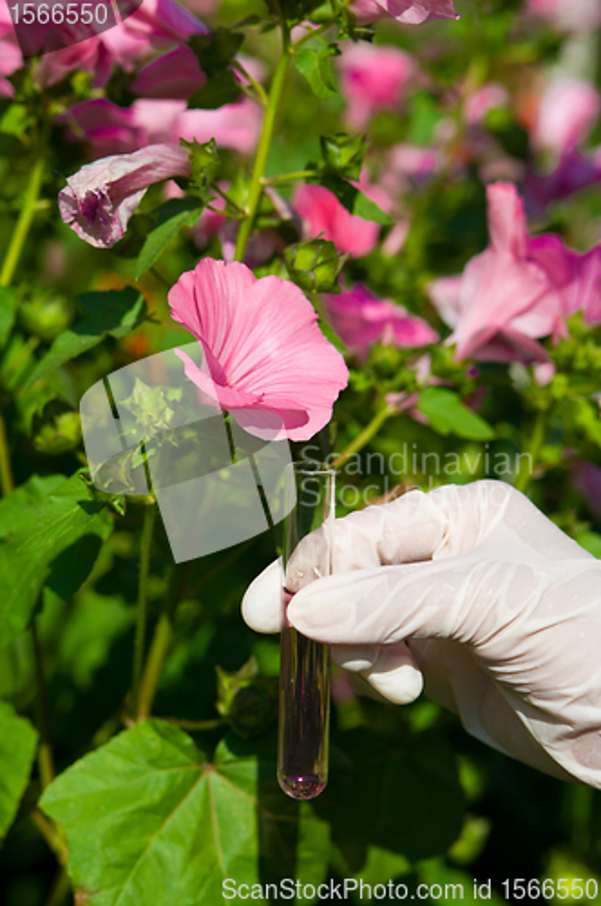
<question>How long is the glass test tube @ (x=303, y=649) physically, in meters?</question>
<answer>Estimated 0.103 meters.</answer>
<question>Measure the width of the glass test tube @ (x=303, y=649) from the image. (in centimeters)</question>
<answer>I'd put it at 1.5 centimeters.</answer>
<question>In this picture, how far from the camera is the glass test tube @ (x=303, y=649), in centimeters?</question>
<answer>Estimated at 39.9 centimeters.</answer>
